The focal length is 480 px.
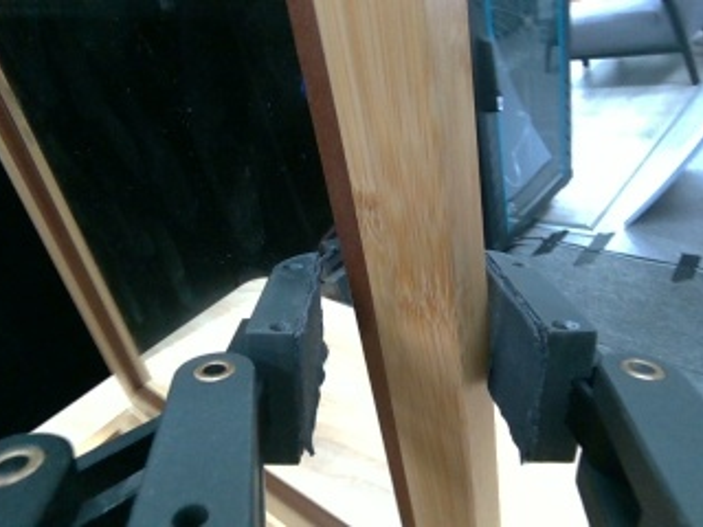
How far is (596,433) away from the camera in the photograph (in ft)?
0.226

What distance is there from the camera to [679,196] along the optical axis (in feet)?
5.308

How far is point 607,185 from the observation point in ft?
5.913

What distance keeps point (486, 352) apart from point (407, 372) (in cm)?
1.6

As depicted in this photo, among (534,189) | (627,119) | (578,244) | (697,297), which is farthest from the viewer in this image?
(627,119)

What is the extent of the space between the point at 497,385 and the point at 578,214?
70.60 inches

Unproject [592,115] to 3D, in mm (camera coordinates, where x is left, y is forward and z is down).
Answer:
(-1237, 2415, -763)

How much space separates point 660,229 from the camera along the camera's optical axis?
58.79 inches

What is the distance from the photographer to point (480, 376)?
0.293 ft

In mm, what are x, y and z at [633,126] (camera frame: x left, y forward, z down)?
(-1320, 2190, -642)

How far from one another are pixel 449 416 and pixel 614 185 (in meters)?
1.993

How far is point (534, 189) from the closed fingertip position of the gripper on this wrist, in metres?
1.731

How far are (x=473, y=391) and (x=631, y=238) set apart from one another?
5.416 ft

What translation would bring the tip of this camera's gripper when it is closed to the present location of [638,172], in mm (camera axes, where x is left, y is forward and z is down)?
(-1106, 1713, -362)

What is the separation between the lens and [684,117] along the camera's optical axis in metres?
2.120

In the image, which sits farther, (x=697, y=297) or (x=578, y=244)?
(x=578, y=244)

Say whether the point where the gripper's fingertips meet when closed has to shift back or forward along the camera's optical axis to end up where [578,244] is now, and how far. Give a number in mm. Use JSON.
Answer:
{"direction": "forward", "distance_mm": 1420}

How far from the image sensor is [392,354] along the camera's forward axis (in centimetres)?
8.8

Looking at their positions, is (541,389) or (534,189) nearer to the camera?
(541,389)

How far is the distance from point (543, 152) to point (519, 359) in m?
1.858

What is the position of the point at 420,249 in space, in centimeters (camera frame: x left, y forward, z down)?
(-1.1, 7.7, -0.2)

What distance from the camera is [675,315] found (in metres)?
1.179

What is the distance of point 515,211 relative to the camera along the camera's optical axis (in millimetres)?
1599

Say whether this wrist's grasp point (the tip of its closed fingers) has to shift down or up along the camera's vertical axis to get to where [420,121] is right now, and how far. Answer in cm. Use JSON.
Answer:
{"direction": "up", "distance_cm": 2.7}

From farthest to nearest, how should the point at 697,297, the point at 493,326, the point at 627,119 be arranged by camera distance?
the point at 627,119, the point at 697,297, the point at 493,326

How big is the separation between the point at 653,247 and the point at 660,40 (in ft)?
4.918

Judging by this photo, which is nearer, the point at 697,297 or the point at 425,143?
the point at 425,143
